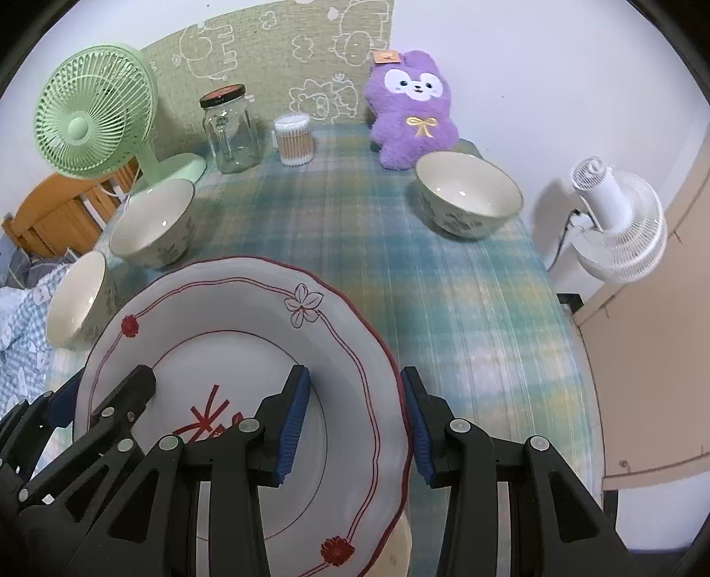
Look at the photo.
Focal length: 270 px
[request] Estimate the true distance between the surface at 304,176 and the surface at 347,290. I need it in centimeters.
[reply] 20.9 centimeters
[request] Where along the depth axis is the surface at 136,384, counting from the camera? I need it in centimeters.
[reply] 10.2 centimeters
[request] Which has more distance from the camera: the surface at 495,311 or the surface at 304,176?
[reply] The surface at 304,176
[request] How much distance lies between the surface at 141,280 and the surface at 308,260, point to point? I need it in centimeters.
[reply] 22.6 centimeters
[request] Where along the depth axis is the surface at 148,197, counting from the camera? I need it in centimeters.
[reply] 26.4 centimeters
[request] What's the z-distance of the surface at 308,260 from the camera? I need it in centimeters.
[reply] 28.3 centimeters
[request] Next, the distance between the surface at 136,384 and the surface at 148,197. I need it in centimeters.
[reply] 28.9 centimeters
